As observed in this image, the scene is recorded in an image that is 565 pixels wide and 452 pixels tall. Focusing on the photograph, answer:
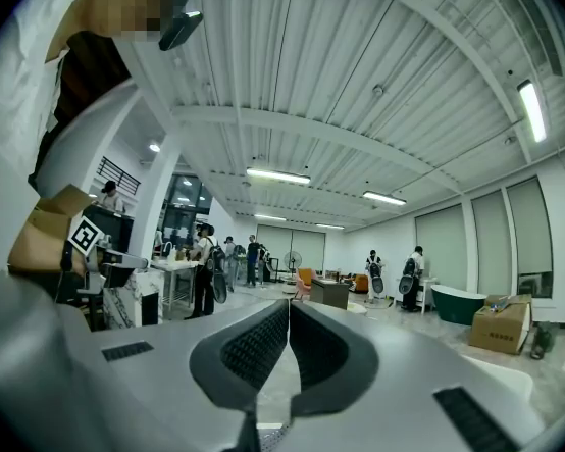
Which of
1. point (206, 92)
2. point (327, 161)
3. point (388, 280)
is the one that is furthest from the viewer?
point (388, 280)

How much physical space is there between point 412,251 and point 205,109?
19.257 ft

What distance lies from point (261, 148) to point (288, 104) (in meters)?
1.013

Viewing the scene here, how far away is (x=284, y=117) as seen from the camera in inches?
69.14

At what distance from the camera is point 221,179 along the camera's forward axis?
362.4 centimetres

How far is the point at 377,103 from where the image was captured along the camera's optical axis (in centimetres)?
131.8

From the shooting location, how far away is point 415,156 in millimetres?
1959

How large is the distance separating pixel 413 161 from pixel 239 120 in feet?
9.229

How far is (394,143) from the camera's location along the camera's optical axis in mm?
1851

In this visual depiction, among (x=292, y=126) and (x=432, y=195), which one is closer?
(x=292, y=126)

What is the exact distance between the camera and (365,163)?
2.493 meters

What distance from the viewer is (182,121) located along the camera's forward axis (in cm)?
183.5

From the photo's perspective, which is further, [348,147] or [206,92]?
[348,147]

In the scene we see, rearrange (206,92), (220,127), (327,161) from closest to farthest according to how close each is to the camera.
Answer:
(206,92)
(220,127)
(327,161)

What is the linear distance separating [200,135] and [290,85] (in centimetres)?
173.4

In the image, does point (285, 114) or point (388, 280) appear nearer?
point (285, 114)

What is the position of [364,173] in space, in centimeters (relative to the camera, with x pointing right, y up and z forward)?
(168.8, 107.2, 281.1)

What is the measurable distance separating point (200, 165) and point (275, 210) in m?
3.033

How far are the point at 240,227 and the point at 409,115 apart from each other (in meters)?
5.846

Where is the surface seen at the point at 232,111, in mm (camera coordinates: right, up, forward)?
(-680, 1489, 1682)

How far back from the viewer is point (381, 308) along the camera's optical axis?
327.4 centimetres

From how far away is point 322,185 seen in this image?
3564mm

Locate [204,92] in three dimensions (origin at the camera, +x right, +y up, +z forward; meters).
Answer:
(-1.013, 1.673, 1.449)
